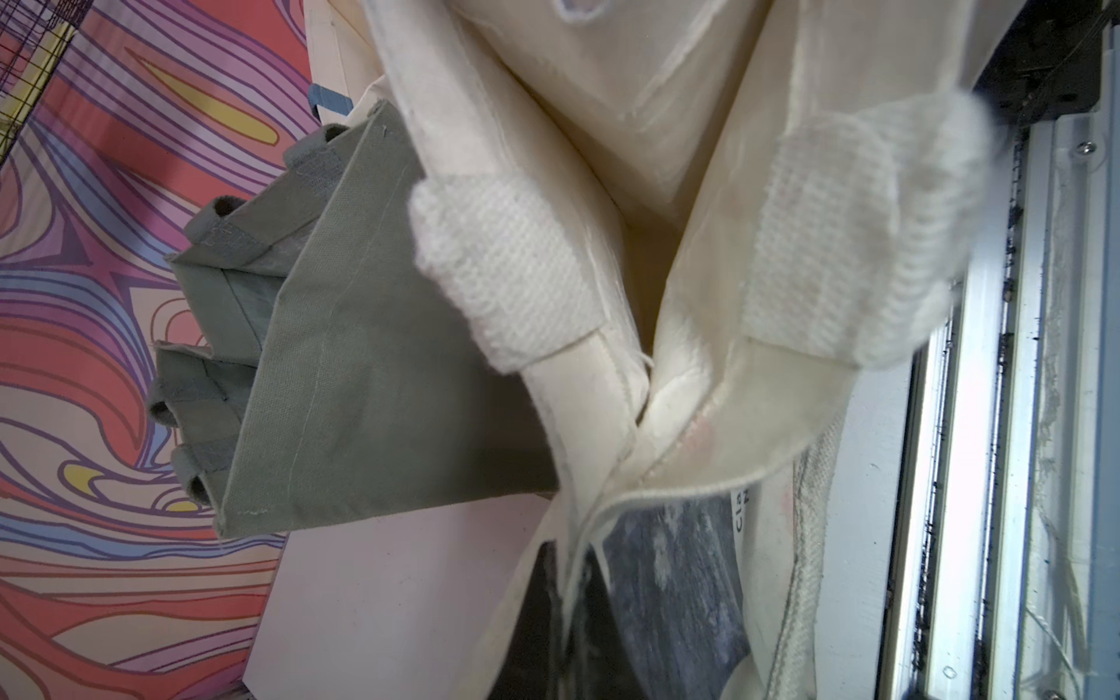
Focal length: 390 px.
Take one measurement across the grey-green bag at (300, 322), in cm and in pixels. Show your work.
True span ≈ 20.8 cm
Opposite edges: (245, 202), (388, 512)
Span in the image = √((388 − 245)² + (512 − 202)²) = 341 px
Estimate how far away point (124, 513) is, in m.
0.472
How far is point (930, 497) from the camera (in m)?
0.287
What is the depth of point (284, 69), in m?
0.551
